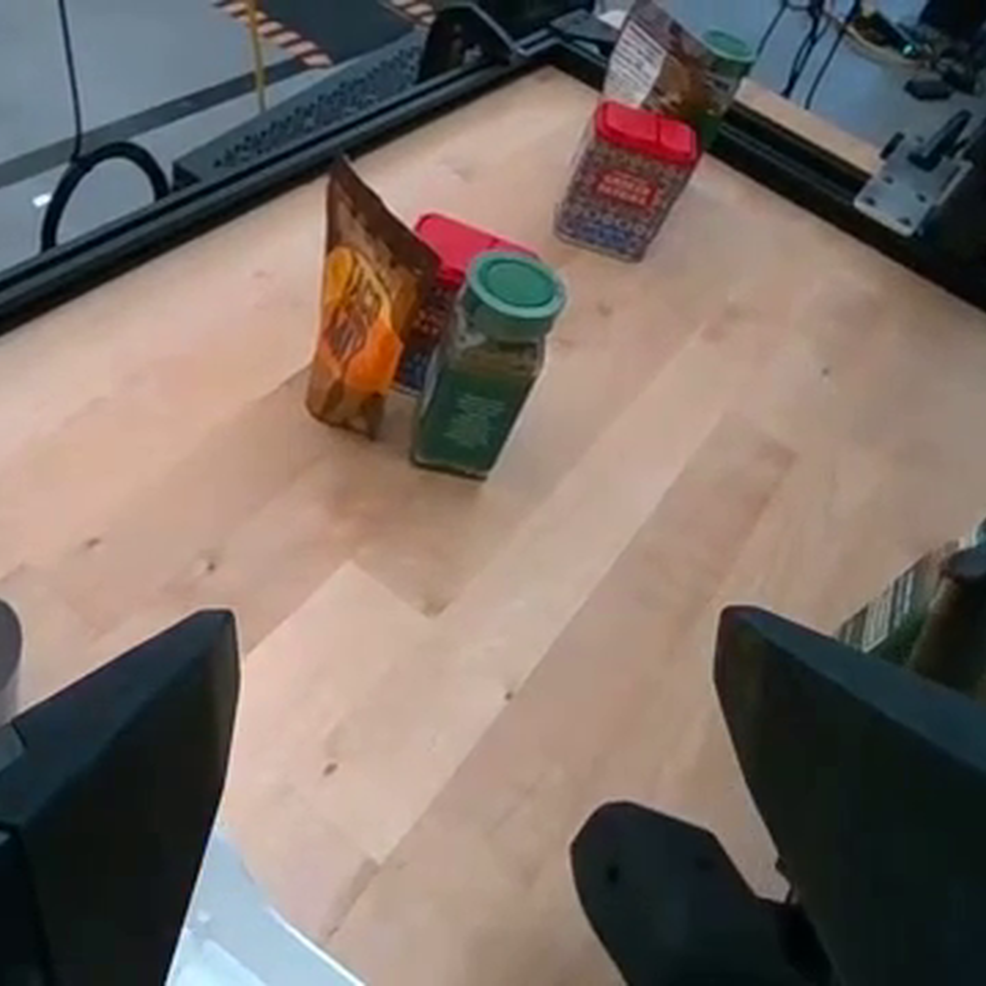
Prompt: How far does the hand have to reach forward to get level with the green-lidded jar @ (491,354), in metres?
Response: Approx. 0.284 metres.

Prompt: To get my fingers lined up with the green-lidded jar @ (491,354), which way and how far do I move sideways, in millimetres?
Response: About 34 millimetres to the right, I think.

